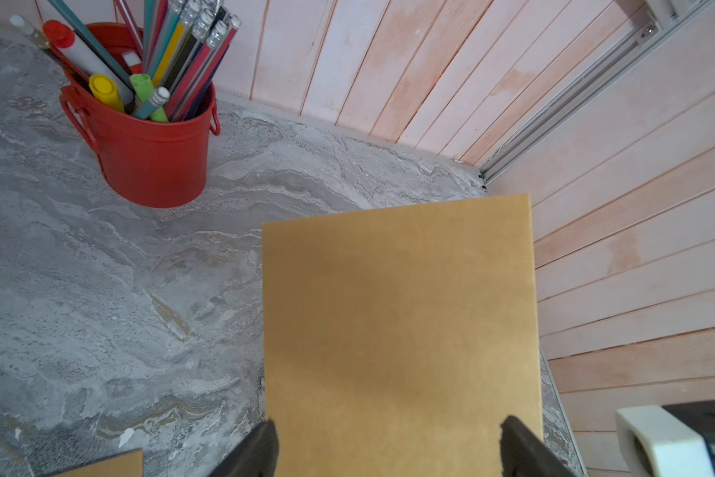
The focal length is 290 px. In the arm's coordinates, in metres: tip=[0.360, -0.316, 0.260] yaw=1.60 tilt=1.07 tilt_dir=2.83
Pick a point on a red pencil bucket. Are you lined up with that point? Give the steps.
Red pencil bucket: pixel (151, 156)
Spot straight below the gripper: (293, 433)
Gap right in the image ≈ -0.136 m
Gap up in the image ≈ 0.193 m
Image right, in the arm's axes = (cos(yaw), sin(yaw)) = (cos(1.60), sin(1.60)) = (-0.029, 1.000)
Image up, in the arm's axes = (-sin(yaw), cos(yaw)) = (-1.000, -0.029)
Move = gap right × image right + gap up × image up = -0.136 × (-0.029, 1.000) + 0.193 × (-1.000, -0.029) = (-0.189, -0.142) m
Target = tip + move = (0.360, -0.316) + (-0.189, -0.142) = (0.171, -0.458) m
Length of the move = √((-0.189)² + (-0.142)²) = 0.236 m
Lined up (within 0.02 m)? 0.236 ≥ 0.02, so no
